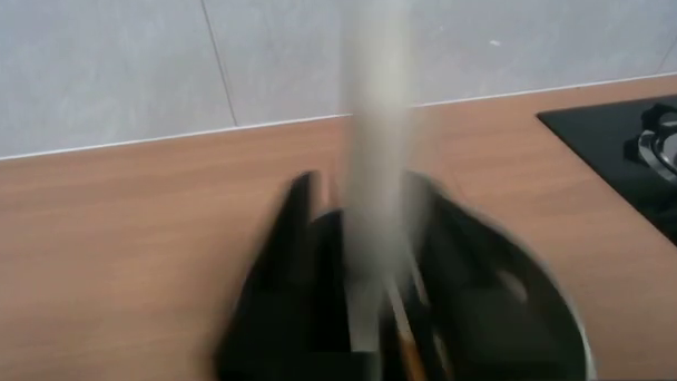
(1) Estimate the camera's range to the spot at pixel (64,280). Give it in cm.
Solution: About 38.3 cm from the camera.
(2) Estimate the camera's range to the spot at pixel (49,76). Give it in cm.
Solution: About 52.1 cm from the camera.
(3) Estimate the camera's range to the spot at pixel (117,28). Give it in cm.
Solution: About 49.3 cm from the camera.
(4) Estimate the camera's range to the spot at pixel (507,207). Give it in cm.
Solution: About 46.2 cm from the camera.
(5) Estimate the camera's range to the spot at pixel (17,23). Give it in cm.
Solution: About 46.9 cm from the camera.
